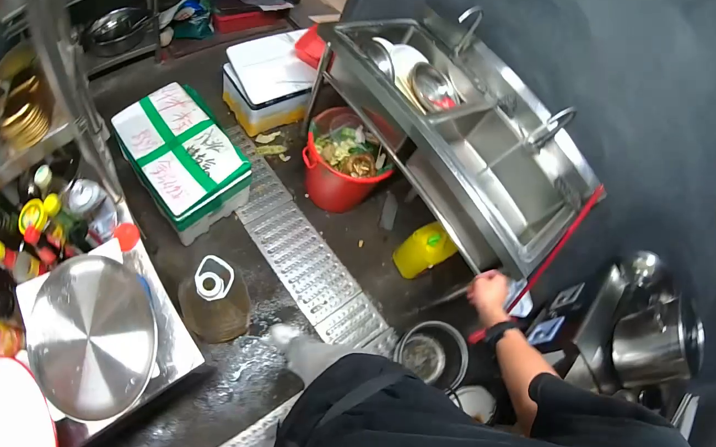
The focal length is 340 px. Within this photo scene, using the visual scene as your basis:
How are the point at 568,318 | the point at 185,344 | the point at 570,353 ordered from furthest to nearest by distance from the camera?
the point at 568,318 → the point at 570,353 → the point at 185,344

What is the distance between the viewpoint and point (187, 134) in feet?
4.255

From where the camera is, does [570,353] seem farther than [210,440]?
No

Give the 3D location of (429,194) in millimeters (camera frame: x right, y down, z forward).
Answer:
(276, -116, 1305)

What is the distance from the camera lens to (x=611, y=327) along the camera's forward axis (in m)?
0.969

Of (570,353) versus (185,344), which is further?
(570,353)

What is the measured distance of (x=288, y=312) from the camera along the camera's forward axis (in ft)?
4.799

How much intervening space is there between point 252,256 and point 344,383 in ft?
3.758

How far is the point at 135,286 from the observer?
48.0 cm

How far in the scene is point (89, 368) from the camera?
41.2cm

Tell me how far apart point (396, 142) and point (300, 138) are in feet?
2.239

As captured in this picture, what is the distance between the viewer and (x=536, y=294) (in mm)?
1636

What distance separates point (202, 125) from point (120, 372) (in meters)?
1.179

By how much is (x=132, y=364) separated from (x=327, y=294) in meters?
1.151

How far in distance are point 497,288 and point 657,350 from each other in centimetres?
86.1

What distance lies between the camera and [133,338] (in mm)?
447

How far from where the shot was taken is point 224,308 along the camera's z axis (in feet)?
3.362

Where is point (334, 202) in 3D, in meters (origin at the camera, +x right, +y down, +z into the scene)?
(-0.117, -0.108, 1.725)

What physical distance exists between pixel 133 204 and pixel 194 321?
2.096ft

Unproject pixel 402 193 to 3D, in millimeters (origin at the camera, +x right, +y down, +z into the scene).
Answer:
(248, -172, 1908)

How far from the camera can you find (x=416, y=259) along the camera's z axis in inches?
60.64

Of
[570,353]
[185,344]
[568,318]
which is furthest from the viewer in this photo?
[568,318]
